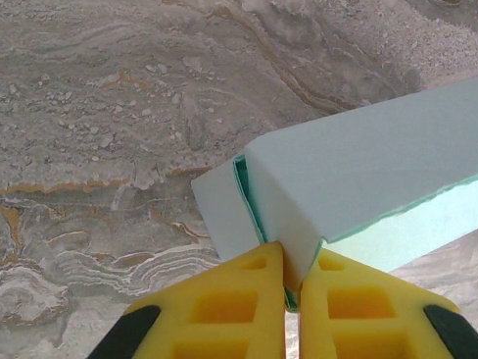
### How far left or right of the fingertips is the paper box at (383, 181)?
19 millimetres right

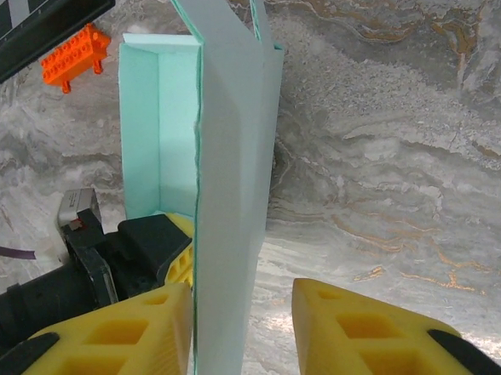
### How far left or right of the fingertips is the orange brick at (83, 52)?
176 millimetres left

